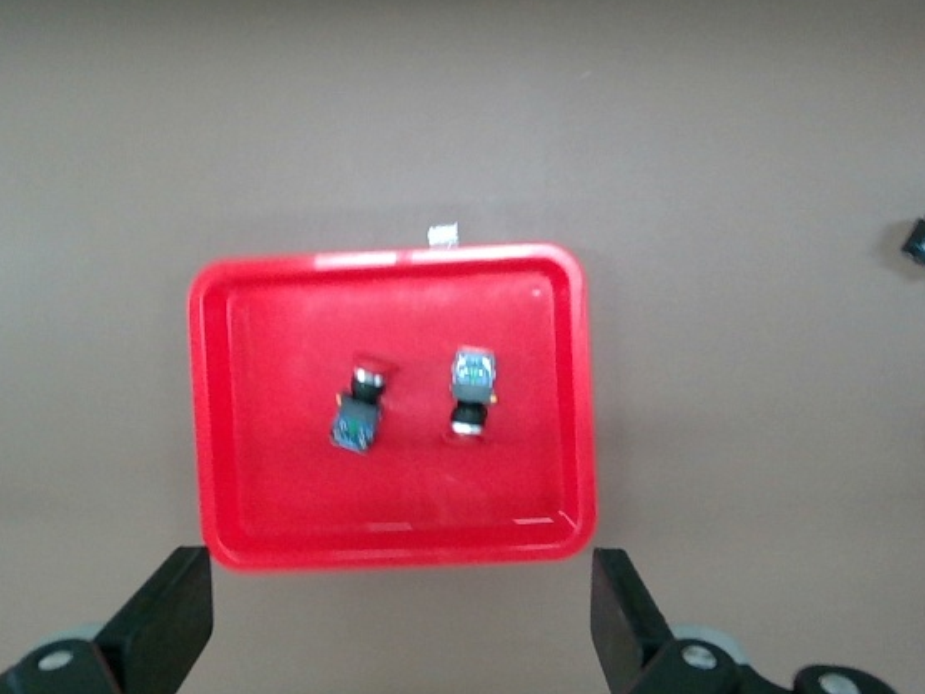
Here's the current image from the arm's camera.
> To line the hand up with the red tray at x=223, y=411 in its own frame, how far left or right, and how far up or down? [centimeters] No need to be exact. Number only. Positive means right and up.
(-18, -5)
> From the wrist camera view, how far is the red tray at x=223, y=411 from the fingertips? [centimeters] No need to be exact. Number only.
43
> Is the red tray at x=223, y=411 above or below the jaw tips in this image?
above
